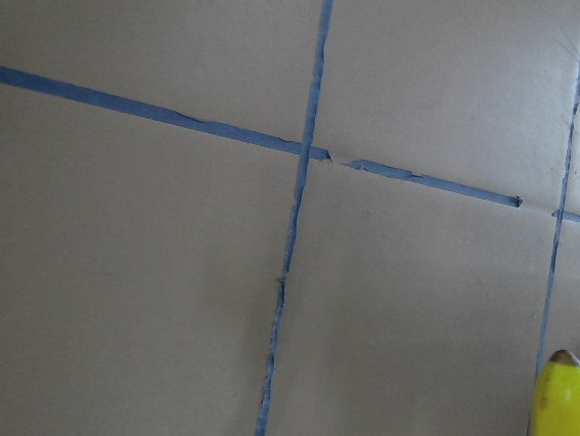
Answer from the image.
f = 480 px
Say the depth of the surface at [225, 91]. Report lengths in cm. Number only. 35.7
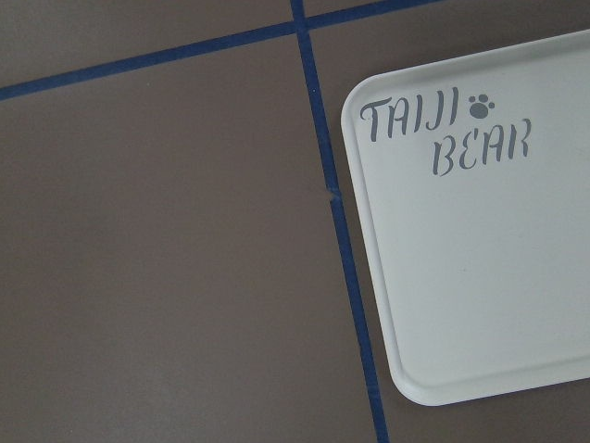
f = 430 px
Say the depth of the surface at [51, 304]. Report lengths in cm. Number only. 36.7
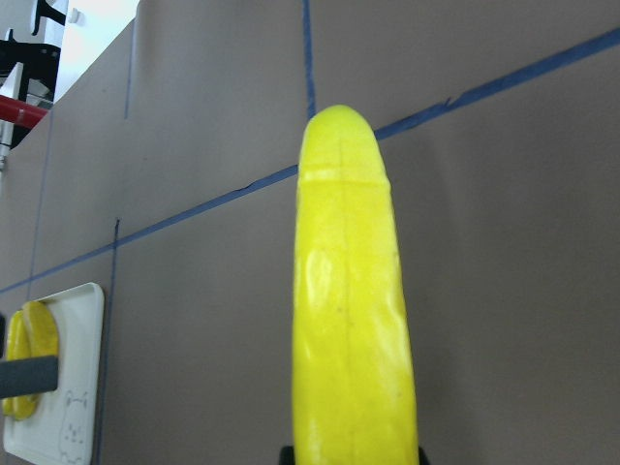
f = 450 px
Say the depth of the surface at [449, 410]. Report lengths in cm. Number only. 27.8
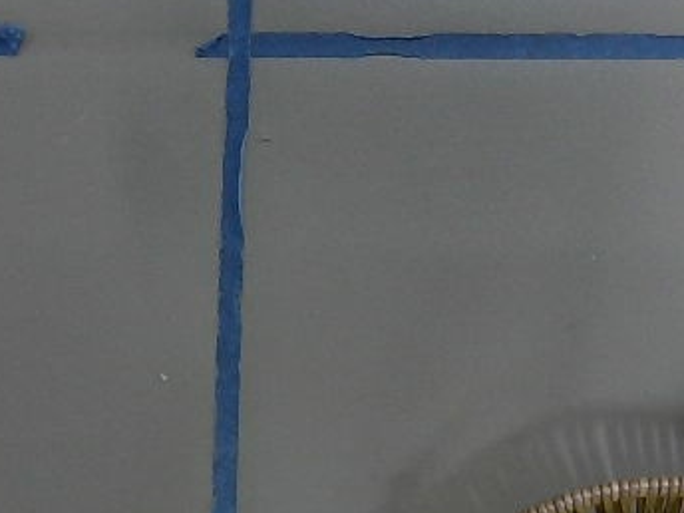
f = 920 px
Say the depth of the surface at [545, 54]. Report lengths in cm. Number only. 36.0
